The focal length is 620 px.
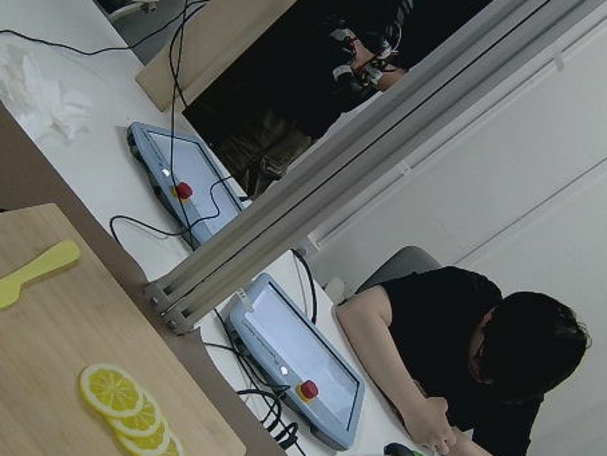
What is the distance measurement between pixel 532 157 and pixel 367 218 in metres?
0.700

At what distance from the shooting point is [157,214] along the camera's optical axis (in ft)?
3.419

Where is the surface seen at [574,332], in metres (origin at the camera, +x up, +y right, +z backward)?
(-0.213, 0.553, -1.243)

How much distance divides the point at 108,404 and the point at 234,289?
18.7cm

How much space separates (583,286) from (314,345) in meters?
1.717

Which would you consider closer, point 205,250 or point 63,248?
point 63,248

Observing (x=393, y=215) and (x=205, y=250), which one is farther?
(x=393, y=215)

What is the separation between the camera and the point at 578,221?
238.8cm

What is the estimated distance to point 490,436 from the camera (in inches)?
55.51

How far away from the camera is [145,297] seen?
683 mm

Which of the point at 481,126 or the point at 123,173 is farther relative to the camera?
the point at 481,126

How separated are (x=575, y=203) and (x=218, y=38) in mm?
1681

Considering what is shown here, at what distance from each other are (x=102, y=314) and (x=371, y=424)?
0.719 m

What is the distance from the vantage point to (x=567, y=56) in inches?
89.53

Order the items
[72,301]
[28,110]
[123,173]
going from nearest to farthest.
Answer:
1. [72,301]
2. [28,110]
3. [123,173]

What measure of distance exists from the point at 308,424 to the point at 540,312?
1.876 ft

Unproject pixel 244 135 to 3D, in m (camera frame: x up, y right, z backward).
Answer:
(0.246, -0.158, -1.662)

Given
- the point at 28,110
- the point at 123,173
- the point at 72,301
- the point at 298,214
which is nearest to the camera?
the point at 72,301

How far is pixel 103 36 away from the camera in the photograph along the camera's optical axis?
4.372ft

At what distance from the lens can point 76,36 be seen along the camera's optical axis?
122.9cm

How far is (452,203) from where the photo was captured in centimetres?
250.5

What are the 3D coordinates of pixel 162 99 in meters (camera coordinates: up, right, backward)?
(0.269, -0.296, -1.318)

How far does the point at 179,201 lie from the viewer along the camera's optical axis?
1.060 metres
